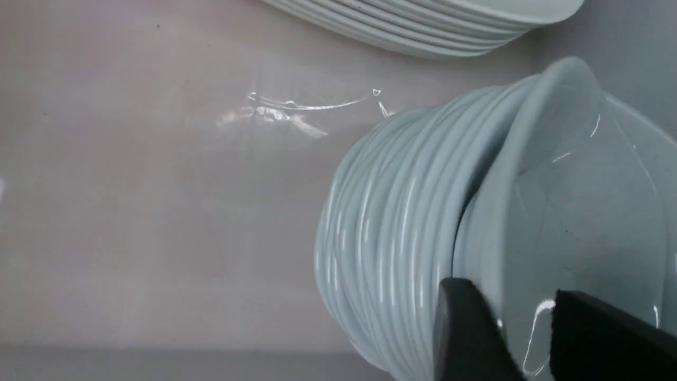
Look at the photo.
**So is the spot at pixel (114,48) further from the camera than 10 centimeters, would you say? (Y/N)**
Y

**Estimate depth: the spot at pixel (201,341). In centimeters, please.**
about 23.0 centimeters

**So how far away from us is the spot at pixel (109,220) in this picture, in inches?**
about 8.4 inches

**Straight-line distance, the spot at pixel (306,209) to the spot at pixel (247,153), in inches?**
about 1.7 inches

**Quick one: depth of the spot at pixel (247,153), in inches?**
about 9.4 inches

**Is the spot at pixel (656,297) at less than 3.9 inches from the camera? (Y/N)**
N

